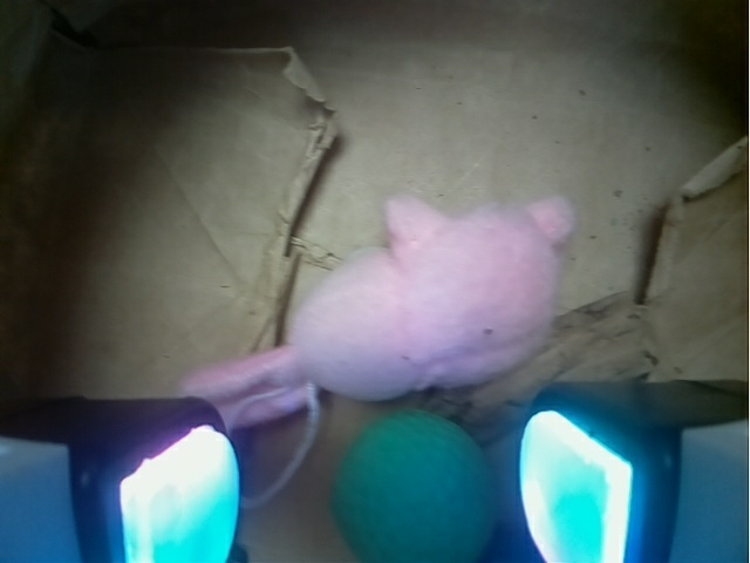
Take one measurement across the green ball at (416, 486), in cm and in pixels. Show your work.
Real span ≈ 3.7 cm
Edge pixels: (334, 486), (492, 486)
Span in the image = 492 - 334 = 158 px
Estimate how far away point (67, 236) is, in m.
0.126
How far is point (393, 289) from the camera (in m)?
0.081
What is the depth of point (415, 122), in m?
0.115
